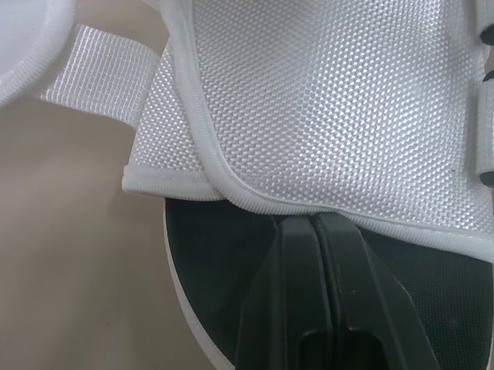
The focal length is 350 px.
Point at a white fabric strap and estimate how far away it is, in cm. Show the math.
Position in the image: (102, 75)
Edge pixels: (86, 111), (109, 34)
Size in pixels = √((109 − 86)² + (111 − 34)²) = 80 px
Physical size ≈ 2.6 cm
Depth = focal length × physical size / size in pixels = 350 × 2.6 / 80 = 11.4 cm
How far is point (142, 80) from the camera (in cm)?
11.1
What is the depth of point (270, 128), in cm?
9.3
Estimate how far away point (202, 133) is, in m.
0.10
